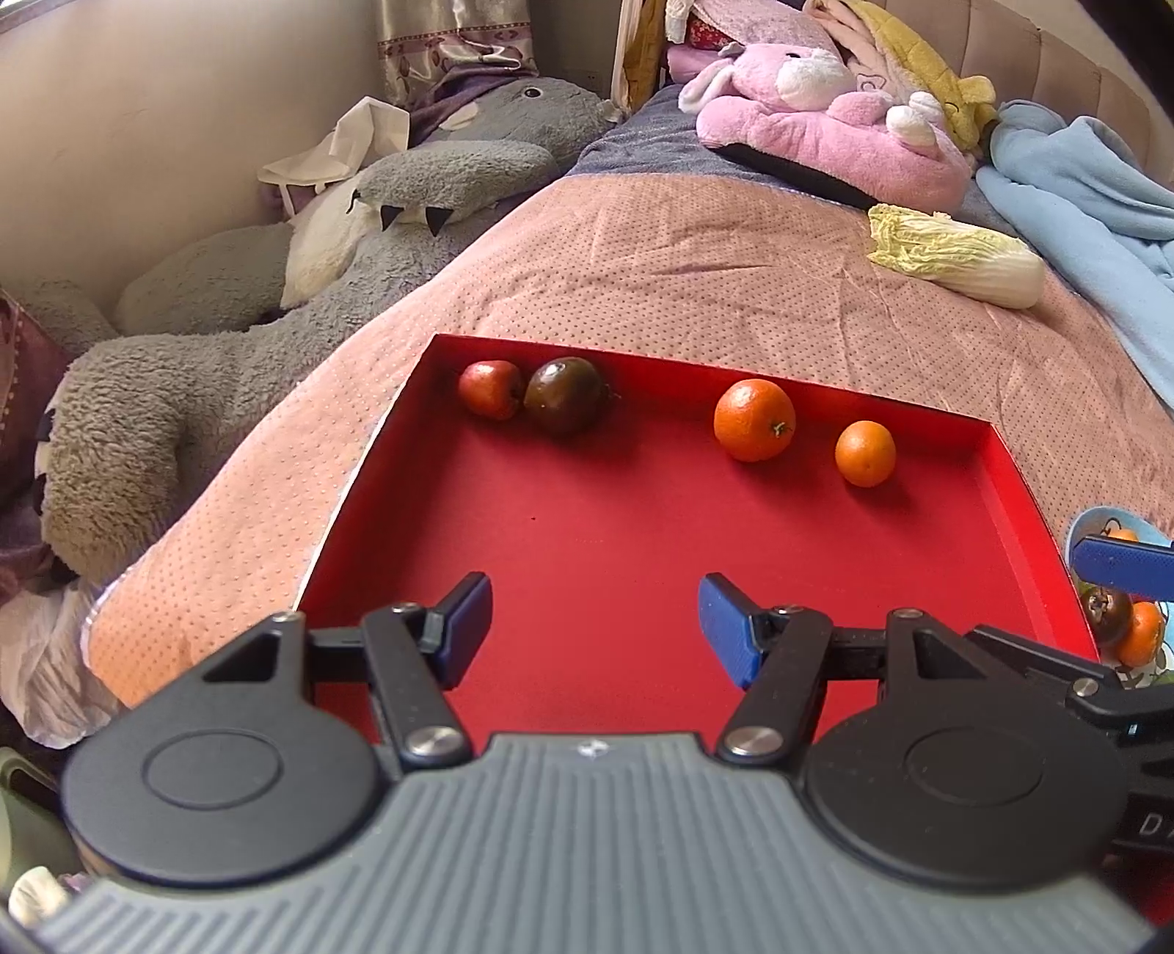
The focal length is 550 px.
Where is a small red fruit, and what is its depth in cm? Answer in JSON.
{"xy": [490, 390], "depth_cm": 25.3}
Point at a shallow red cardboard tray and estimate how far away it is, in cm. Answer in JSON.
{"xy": [1017, 514], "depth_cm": 23.8}
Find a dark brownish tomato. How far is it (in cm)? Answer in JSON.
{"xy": [566, 397], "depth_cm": 24.8}
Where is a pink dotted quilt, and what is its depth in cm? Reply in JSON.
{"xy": [698, 272], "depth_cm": 39.7}
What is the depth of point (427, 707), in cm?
6.7
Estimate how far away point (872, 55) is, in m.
0.887
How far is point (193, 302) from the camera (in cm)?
67.6
